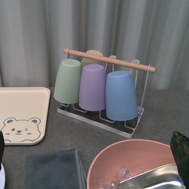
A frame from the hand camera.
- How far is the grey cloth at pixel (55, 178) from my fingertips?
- 345 millimeters
